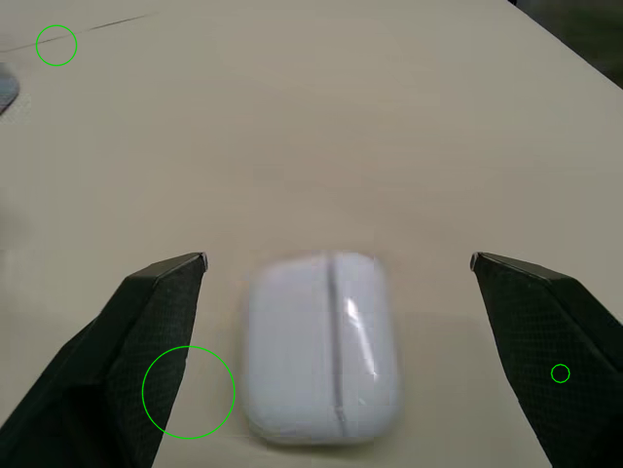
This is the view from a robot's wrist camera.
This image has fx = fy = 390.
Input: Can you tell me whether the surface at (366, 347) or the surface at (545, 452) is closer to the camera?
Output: the surface at (545, 452)
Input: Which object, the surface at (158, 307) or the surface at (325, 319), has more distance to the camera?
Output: the surface at (325, 319)
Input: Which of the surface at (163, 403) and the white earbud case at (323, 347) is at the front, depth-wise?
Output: the surface at (163, 403)
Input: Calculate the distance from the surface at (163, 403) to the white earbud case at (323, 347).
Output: 4.1 centimeters
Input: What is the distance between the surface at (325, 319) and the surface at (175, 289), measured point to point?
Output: 4.1 centimeters
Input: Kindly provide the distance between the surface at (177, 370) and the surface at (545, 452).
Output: 7.3 centimeters
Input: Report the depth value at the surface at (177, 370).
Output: 8.1 centimeters
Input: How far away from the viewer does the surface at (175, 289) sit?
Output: 8.0 centimeters
